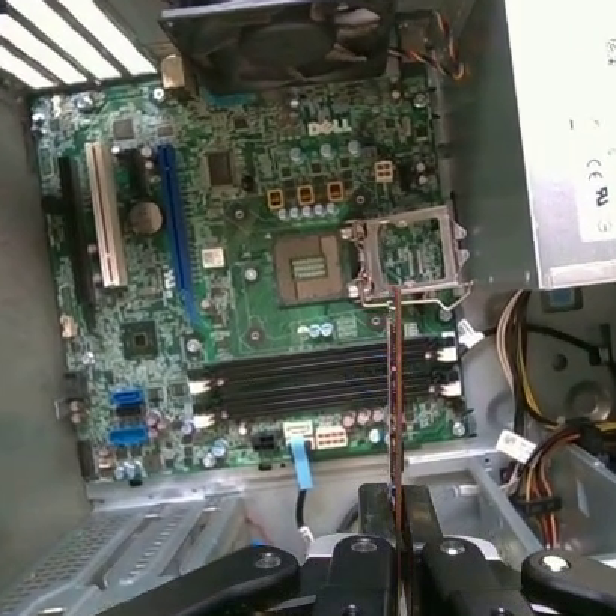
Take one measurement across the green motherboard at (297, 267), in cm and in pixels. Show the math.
Real size ≈ 24.5 cm
Endpoints: (57, 290), (453, 253)
Apparent size = √((453 − 57)² + (290 − 253)²) = 398 px
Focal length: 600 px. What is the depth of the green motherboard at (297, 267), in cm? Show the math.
Distance from the camera = focal length × real size / apparent size = 600 × 24.5 / 398 = 36.9 cm
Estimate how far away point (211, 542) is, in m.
0.32
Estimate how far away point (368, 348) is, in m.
0.37
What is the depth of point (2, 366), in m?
0.31
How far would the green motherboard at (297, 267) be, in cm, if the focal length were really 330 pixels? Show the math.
Distance from the camera = focal length × real size / apparent size = 330 × 24.5 / 398 = 20.3 cm
